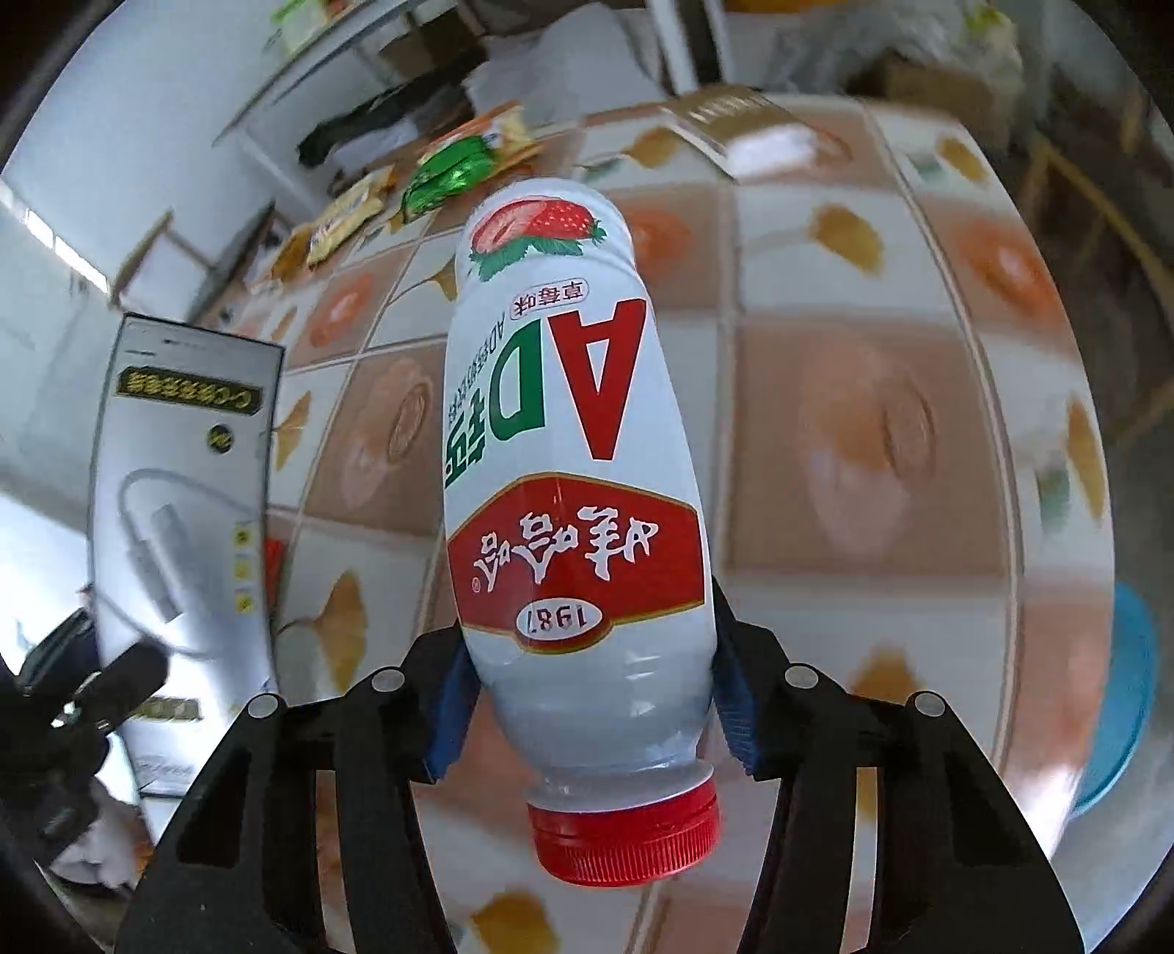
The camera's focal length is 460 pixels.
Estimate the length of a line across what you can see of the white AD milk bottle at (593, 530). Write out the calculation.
Physical size ≈ 5.6 cm
Endpoints: (447, 556), (702, 511)
Size in the image = √((702 - 447)² + (556 - 511)²) = 259 px
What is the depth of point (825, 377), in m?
0.147
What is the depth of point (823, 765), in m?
0.053
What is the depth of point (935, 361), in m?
0.134
